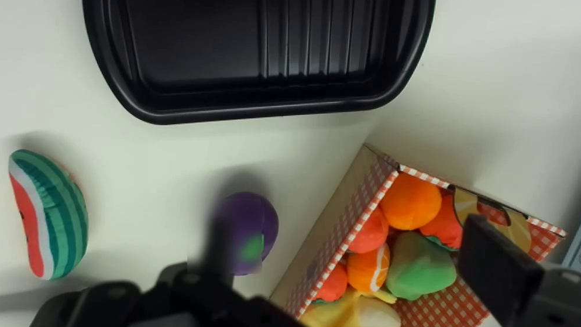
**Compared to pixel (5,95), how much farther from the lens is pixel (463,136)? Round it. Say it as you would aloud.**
Four inches.

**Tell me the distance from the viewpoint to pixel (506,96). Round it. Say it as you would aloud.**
Seventeen inches.

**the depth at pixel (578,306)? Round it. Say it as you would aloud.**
Four inches.

